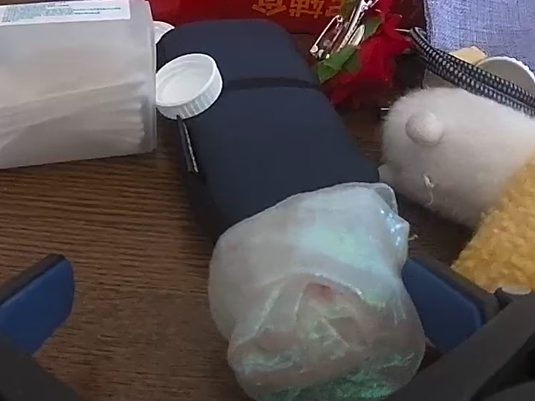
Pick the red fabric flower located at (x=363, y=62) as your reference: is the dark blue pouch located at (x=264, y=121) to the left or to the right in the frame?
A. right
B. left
B

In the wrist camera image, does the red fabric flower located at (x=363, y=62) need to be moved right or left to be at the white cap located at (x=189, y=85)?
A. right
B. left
B

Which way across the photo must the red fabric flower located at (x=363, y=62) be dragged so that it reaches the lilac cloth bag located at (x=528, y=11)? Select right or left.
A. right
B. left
A

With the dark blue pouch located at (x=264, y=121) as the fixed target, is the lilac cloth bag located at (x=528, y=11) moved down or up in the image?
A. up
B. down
B

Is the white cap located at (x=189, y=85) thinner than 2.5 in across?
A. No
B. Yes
B

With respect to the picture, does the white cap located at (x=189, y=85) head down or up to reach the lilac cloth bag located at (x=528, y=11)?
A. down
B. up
B

